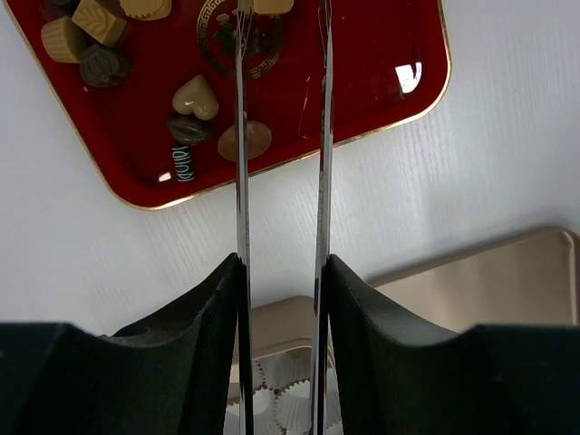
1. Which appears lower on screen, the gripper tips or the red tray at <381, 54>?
The gripper tips are lower in the picture.
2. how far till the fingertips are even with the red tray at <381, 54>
About 6.0 inches, forward only.
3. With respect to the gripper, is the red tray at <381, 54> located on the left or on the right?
Hmm, right.
